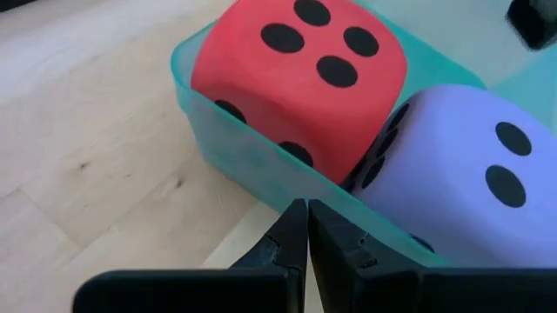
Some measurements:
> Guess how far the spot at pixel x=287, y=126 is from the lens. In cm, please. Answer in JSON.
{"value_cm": 10.5}
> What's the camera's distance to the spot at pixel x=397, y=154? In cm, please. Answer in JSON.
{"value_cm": 10.8}
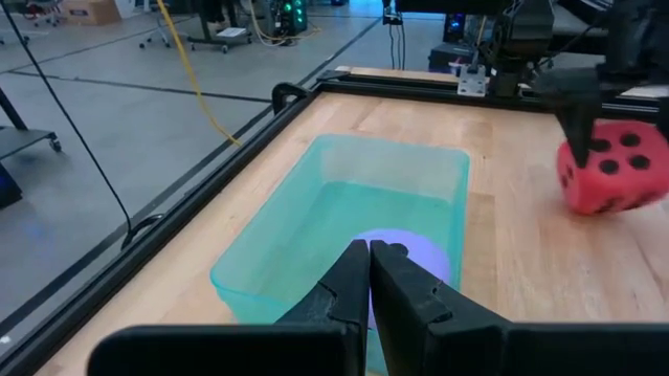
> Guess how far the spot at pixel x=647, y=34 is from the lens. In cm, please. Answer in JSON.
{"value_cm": 30.8}
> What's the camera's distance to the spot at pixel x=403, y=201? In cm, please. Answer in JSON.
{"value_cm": 42.1}
